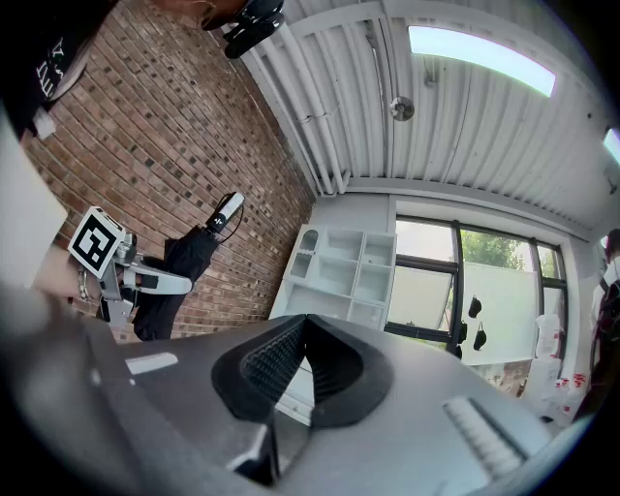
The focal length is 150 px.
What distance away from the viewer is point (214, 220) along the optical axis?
0.240 meters

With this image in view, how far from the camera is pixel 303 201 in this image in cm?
184.3

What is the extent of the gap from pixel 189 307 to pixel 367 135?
220.3 cm

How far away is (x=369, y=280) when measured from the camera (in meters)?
1.354

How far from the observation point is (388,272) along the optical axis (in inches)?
45.68

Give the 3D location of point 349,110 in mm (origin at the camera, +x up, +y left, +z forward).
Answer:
(1351, -419, 1156)

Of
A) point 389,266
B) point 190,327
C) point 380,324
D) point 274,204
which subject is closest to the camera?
point 190,327

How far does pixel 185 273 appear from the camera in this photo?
19.7 cm

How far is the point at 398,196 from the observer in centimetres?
171.2

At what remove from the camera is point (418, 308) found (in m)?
1.421

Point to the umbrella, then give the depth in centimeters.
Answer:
[184, 261], 19.5 centimeters

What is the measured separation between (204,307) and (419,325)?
83.36 inches

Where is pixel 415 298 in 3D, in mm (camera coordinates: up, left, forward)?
(-670, -1302, 1488)

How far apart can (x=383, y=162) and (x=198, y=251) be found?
207.1 cm

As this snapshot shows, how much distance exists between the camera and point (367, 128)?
4.115 feet

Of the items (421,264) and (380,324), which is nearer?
(380,324)

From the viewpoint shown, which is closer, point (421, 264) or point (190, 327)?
point (190, 327)

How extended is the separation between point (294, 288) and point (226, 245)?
944mm
